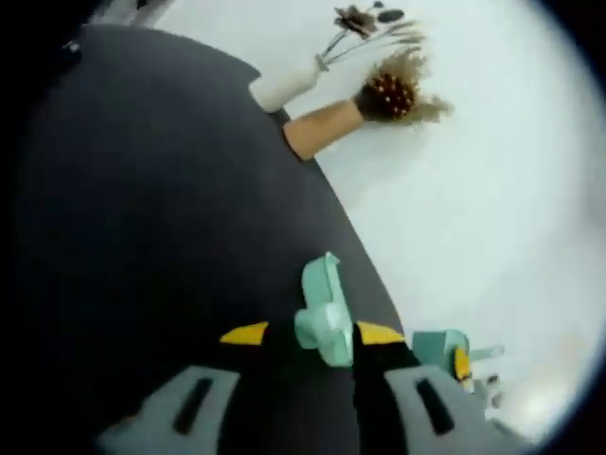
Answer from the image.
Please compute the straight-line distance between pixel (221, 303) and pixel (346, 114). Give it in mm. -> approx. 338 millimeters
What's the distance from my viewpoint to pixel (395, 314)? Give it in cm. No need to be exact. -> approx. 73 centimeters
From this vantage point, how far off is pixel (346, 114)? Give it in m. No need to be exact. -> approx. 0.30 meters
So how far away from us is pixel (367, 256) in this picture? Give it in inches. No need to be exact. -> approx. 24 inches
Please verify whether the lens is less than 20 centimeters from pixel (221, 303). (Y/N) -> Y
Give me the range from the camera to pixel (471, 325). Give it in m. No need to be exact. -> approx. 0.61 meters
